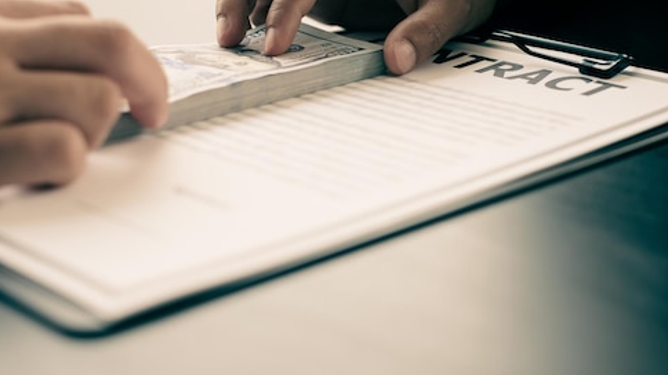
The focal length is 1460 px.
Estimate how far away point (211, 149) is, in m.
0.513
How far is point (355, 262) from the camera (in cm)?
44.1
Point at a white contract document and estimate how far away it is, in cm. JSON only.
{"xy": [301, 181], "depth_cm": 48.5}
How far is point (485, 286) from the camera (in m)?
0.433
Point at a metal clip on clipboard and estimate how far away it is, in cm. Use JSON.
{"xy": [561, 53], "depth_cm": 65.2}
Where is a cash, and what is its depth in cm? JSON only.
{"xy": [254, 73], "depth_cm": 57.1}
